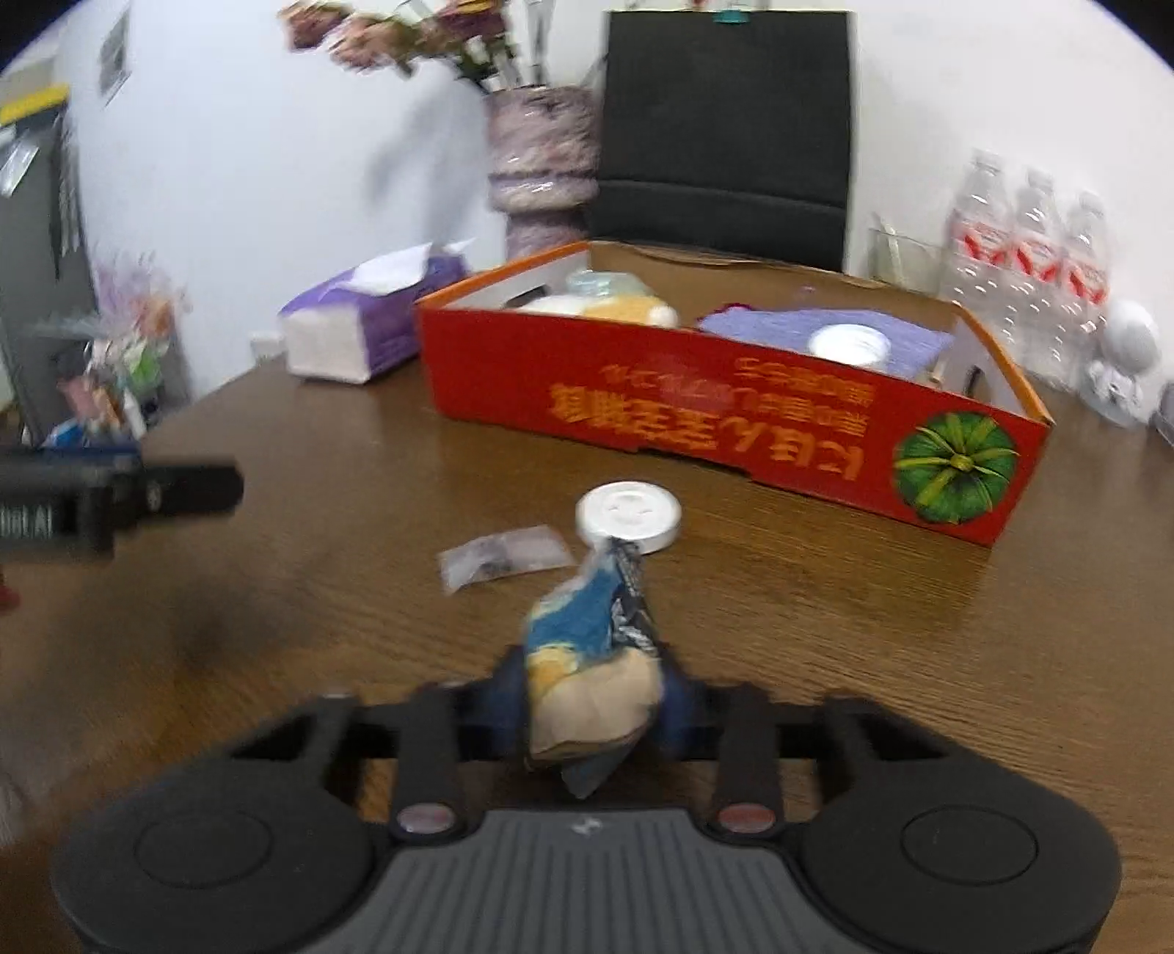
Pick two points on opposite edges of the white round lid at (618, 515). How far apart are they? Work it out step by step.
Real size ≈ 4.3 cm
Edge pixels: (575, 511), (680, 521)
Size in the image = √((680 - 575)² + (521 - 511)²) = 105 px
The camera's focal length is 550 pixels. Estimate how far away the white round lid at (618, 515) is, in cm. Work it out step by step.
Depth = focal length · real size / size in the image = 550 · 4.3 / 105 = 22.5 cm
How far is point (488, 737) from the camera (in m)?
0.09
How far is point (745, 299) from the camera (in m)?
0.41
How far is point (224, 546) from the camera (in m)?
0.23
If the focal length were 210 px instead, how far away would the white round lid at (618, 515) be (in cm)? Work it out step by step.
Depth = focal length · real size / size in the image = 210 · 4.3 / 105 = 8.6 cm
